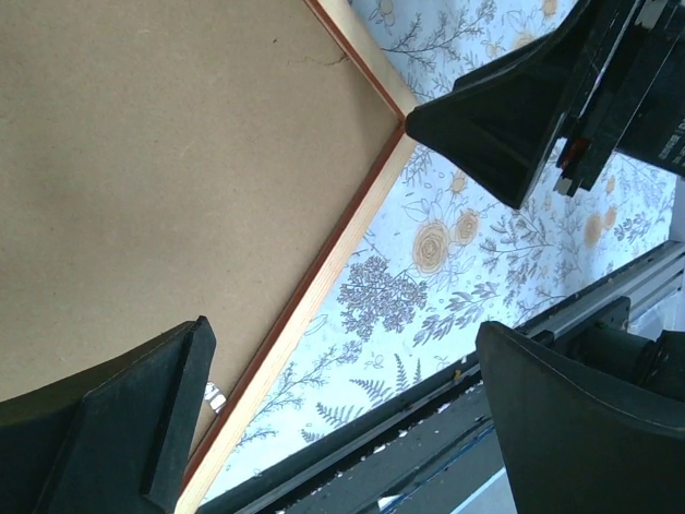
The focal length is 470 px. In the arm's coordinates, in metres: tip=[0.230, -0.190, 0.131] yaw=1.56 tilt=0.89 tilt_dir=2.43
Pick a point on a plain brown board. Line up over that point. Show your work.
Plain brown board: at (134, 142)
Going straight down, the gripper lands at: (206, 264)
Error right in the image ≈ -0.030 m
Error up in the image ≈ 0.058 m
Image right, in the arm's axes = (cos(yaw), sin(yaw)) = (cos(1.56), sin(1.56)) = (0.011, 1.000)
Image up, in the arm's axes = (-sin(yaw), cos(yaw)) = (-1.000, 0.011)
Move = error right · image right + error up · image up = -0.030 · (0.011, 1.000) + 0.058 · (-1.000, 0.011) = (-0.058, -0.029) m
Goal = tip + move = (0.230, -0.190) + (-0.058, -0.029) = (0.172, -0.219) m
Distance to move = √((-0.058)² + (-0.029)²) = 0.065 m
Lined up already (within 0.02 m)? 0.065 ≥ 0.02, so no
